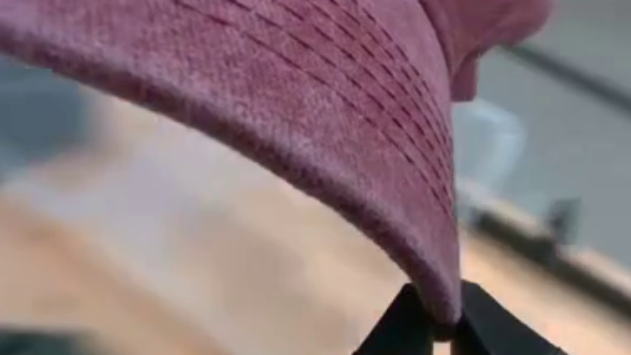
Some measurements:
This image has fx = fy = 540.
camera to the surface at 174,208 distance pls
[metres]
0.554
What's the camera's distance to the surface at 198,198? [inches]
21.9
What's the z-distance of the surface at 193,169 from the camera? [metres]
0.576
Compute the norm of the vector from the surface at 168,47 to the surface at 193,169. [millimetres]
514
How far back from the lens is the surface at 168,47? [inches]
2.8
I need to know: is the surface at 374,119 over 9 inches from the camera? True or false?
False
